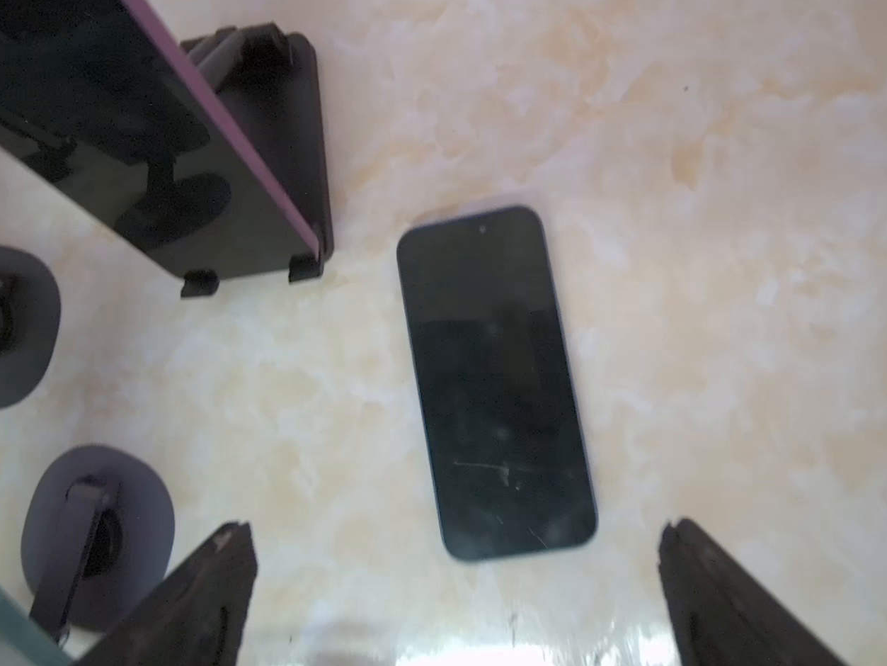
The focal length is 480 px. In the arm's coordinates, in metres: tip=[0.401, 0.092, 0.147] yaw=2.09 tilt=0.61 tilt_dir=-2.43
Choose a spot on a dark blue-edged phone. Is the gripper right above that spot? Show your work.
Dark blue-edged phone: pixel (495, 381)
Going straight down, the gripper lands at: (484, 434)
Gap right in the image ≈ 0.005 m
Gap up in the image ≈ 0.023 m
Image right, in the arm's axes = (cos(yaw), sin(yaw)) = (cos(2.09), sin(2.09)) = (-0.496, 0.868)
Image up, in the arm's axes = (-sin(yaw), cos(yaw)) = (-0.868, -0.496)
Move = gap right · image right + gap up · image up = 0.005 · (-0.496, 0.868) + 0.023 · (-0.868, -0.496) = (-0.022, -0.007) m
Target = tip + move = (0.401, 0.092) + (-0.022, -0.007) = (0.379, 0.085) m
Distance to move = √((-0.022)² + (-0.007)²) = 0.023 m
Lined up (within 0.02 m)? 0.023 ≥ 0.02, so no
